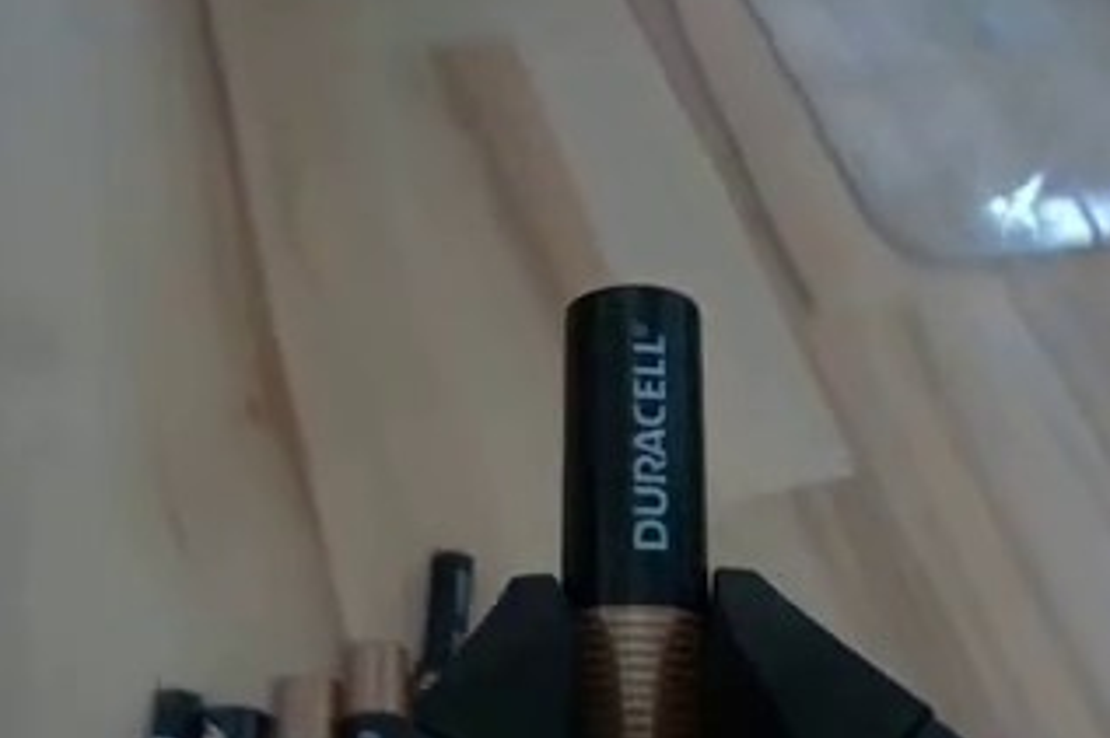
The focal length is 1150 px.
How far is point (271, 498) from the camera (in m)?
0.27
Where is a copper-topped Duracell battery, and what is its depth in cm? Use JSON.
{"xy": [632, 547], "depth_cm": 10.5}
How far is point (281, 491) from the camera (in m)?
0.27
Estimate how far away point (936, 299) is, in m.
0.32
